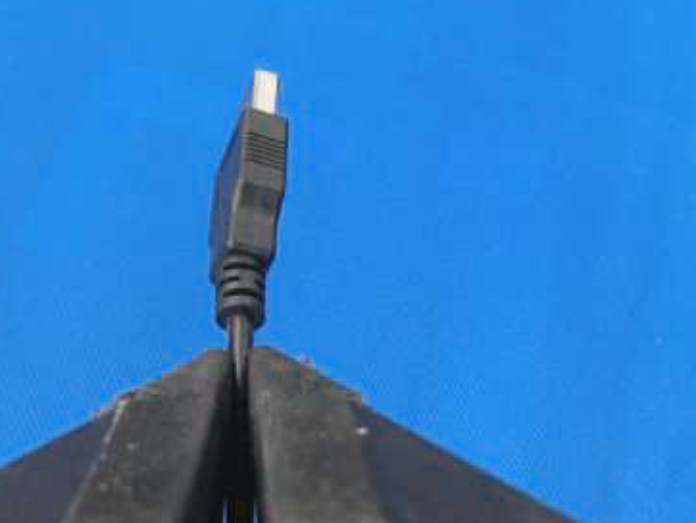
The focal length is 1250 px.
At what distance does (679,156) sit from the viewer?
0.357 meters

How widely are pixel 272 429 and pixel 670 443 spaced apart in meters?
0.206

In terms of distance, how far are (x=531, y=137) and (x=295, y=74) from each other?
0.068 m

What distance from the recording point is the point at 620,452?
0.296 m

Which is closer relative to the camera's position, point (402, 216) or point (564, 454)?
point (564, 454)

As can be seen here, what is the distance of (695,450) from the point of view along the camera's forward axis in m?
0.299

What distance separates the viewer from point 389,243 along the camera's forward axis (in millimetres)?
323

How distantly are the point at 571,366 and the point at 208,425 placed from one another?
205 millimetres

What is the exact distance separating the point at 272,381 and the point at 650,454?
18.8 cm

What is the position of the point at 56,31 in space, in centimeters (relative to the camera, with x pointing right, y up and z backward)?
(-8.2, 6.5, -35.2)

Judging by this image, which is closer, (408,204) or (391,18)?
(408,204)

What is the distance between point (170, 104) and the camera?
1.119ft

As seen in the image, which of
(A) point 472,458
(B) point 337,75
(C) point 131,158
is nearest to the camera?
(A) point 472,458

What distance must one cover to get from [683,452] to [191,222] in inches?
5.19

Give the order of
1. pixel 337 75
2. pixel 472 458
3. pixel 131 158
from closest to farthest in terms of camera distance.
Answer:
1. pixel 472 458
2. pixel 131 158
3. pixel 337 75

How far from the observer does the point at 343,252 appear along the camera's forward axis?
0.319 metres

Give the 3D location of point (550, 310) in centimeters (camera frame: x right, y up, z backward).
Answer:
(5.1, -1.2, -31.8)

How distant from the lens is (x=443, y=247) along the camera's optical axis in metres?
0.325

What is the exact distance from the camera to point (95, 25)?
13.98 inches

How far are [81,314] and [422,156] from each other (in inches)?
4.11

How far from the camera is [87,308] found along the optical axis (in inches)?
11.68

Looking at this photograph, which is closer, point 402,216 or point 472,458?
point 472,458

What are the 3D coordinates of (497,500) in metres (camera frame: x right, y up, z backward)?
(0.012, -0.019, -0.101)
